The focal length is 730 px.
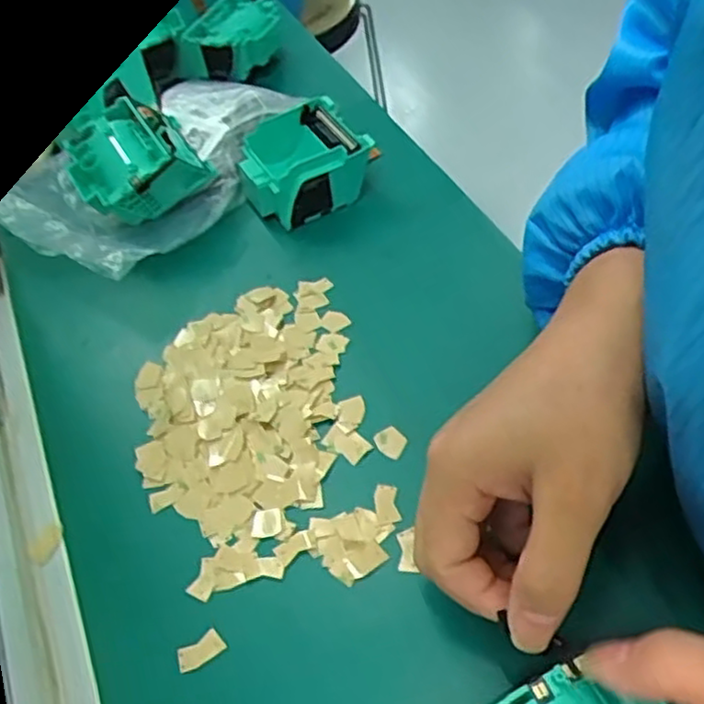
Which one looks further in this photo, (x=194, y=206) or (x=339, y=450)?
(x=194, y=206)

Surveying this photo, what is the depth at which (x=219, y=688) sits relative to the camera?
0.308 m

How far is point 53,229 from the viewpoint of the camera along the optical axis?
1.540ft

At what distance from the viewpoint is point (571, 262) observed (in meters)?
0.331

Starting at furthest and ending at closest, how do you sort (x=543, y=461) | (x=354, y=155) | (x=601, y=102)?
1. (x=354, y=155)
2. (x=601, y=102)
3. (x=543, y=461)

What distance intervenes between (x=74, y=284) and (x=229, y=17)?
0.252 meters

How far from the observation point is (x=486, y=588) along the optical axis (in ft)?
0.911

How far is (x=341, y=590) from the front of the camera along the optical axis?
327 millimetres

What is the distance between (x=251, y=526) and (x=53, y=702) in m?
0.111

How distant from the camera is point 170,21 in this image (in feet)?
1.910

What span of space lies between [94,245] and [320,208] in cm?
14.4

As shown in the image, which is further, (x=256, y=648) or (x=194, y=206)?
(x=194, y=206)

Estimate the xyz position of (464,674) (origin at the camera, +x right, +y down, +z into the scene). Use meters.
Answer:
(0.047, 0.135, 0.305)

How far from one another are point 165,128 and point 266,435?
0.764 ft

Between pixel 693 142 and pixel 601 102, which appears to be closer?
pixel 693 142

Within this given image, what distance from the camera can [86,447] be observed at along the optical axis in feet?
1.301

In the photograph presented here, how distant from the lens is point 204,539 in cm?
35.1

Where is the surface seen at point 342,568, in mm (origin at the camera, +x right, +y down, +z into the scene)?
(-4, 99, 332)

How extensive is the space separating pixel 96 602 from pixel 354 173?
294 millimetres

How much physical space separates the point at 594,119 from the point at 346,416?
0.230 m

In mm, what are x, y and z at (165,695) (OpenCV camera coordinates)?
(-79, 147, 310)

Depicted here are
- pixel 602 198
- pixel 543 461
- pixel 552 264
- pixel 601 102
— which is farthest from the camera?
pixel 601 102

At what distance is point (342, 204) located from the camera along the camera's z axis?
478 mm
